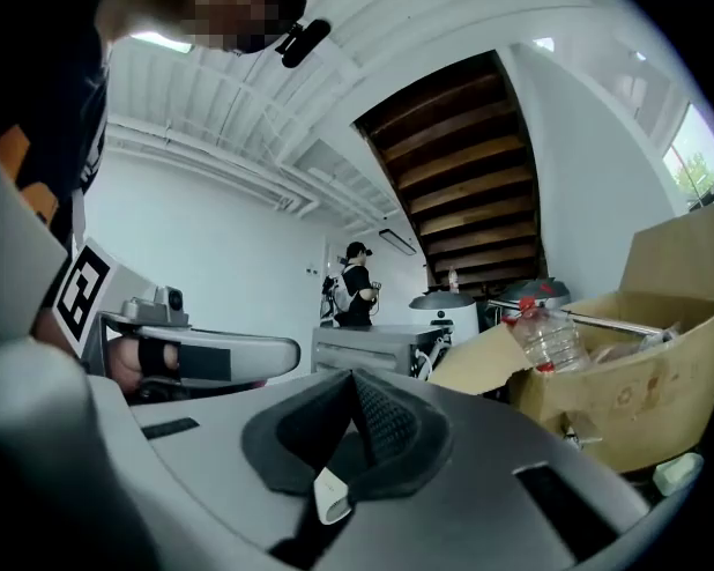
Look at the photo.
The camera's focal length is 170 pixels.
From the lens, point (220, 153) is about 1.1 m away.
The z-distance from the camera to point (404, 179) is 1.5 m.
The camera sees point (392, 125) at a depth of 1.1 m.
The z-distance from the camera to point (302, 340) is 2.2 m.
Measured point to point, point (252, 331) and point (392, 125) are 2.5 m apart.
